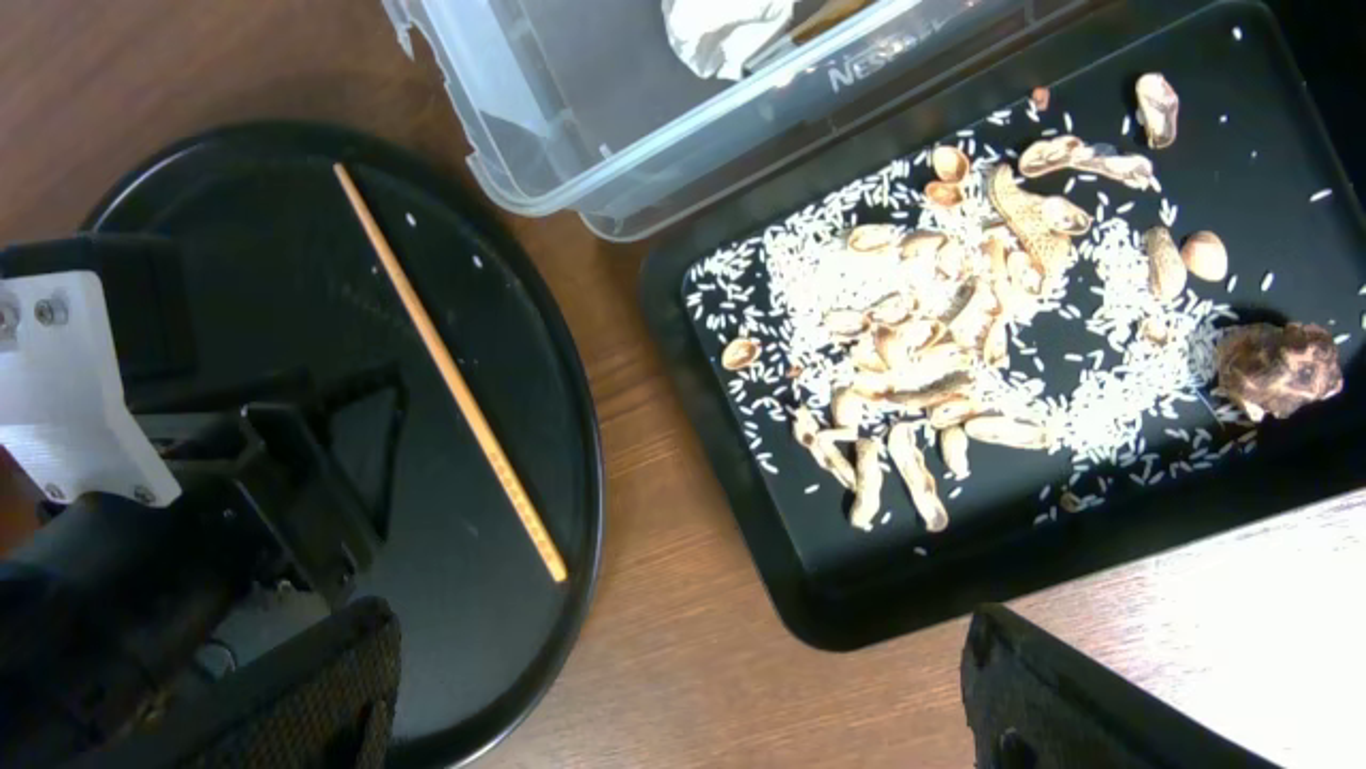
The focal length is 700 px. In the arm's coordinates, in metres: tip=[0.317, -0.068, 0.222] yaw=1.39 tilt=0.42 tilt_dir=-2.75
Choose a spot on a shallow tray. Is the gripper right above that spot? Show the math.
Shallow tray: at (861, 586)
Going straight down, the gripper lands at: (797, 423)
Error right in the image ≈ 0.030 m
Error up in the image ≈ -0.074 m
Image right, in the arm's axes = (cos(yaw), sin(yaw)) = (cos(1.39), sin(1.39)) = (0.180, 0.984)
Image up, in the arm's axes = (-sin(yaw), cos(yaw)) = (-0.984, 0.180)
Move = error right × image right + error up × image up = 0.030 × (0.180, 0.984) + (-0.074) × (-0.984, 0.180) = (0.078, 0.016) m
New position = tip + move = (0.317, -0.068) + (0.078, 0.016) = (0.395, -0.052) m
Distance to move = √(0.078² + 0.016²) = 0.080 m
Lined up (within 0.02 m)? 0.080 ≥ 0.02, so no
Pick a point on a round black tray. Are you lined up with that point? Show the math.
Round black tray: at (235, 193)
Going straight down, the gripper lands at: (797, 423)
Error right in the image ≈ -0.306 m
Error up in the image ≈ 0.116 m
Image right, in the arm's axes = (cos(yaw), sin(yaw)) = (cos(1.39), sin(1.39)) = (0.180, 0.984)
Image up, in the arm's axes = (-sin(yaw), cos(yaw)) = (-0.984, 0.180)
Move = error right × image right + error up × image up = -0.306 × (0.180, 0.984) + 0.116 × (-0.984, 0.180) = (-0.169, -0.280) m
New position = tip + move = (0.317, -0.068) + (-0.169, -0.280) = (0.148, -0.348) m
Distance to move = √((-0.169)² + (-0.280)²) = 0.327 m
Lined up (within 0.02 m)? 0.327 ≥ 0.02, so no
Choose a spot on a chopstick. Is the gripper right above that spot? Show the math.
Chopstick: at (419, 317)
Going straight down, the gripper lands at: (797, 423)
Error right in the image ≈ -0.191 m
Error up in the image ≈ 0.047 m
Image right, in the arm's axes = (cos(yaw), sin(yaw)) = (cos(1.39), sin(1.39)) = (0.180, 0.984)
Image up, in the arm's axes = (-sin(yaw), cos(yaw)) = (-0.984, 0.180)
Move = error right × image right + error up × image up = -0.191 × (0.180, 0.984) + 0.047 × (-0.984, 0.180) = (-0.081, -0.179) m
New position = tip + move = (0.317, -0.068) + (-0.081, -0.179) = (0.236, -0.247) m
Distance to move = √((-0.081)² + (-0.179)²) = 0.196 m
Lined up (within 0.02 m)? 0.196 ≥ 0.02, so no
